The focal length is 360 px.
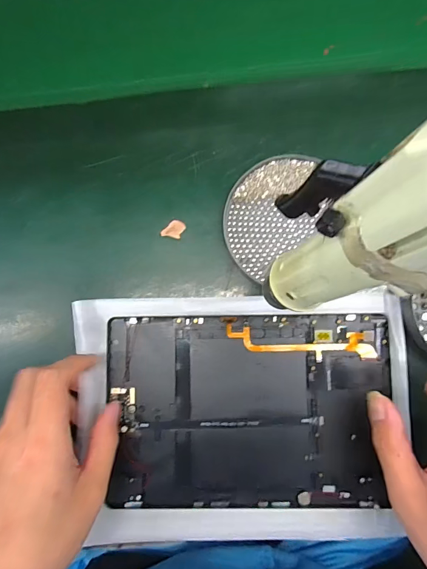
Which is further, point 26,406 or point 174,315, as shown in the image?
point 174,315

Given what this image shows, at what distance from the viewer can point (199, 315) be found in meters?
0.31

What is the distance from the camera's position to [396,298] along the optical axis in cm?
31.1

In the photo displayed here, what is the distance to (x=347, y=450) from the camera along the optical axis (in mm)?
301

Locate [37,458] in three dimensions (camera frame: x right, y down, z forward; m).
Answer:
(-0.107, 0.106, 0.222)

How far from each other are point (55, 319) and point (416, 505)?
304mm

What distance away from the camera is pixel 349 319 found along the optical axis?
0.31m

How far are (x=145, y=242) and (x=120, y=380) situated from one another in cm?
12.2

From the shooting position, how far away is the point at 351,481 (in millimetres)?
298

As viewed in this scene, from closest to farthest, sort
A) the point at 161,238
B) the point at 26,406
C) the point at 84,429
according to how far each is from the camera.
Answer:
the point at 26,406 < the point at 84,429 < the point at 161,238

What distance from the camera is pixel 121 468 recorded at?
0.30 metres

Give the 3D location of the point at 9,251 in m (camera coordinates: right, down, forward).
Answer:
(-0.189, -0.031, 0.337)

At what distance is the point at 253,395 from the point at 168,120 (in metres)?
0.26

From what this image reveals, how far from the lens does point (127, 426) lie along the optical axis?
0.31 metres

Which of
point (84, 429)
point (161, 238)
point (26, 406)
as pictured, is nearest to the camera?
point (26, 406)

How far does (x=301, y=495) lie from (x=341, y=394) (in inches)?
3.50

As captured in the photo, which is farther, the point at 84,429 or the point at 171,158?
the point at 171,158

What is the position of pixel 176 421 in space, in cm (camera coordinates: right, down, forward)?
(-3.1, 11.5, 30.7)

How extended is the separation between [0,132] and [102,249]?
0.15 m

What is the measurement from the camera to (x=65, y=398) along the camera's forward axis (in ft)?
0.81

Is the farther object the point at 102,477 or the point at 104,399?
the point at 104,399

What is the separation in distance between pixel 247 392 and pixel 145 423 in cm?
9.0

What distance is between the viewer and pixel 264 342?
312 millimetres
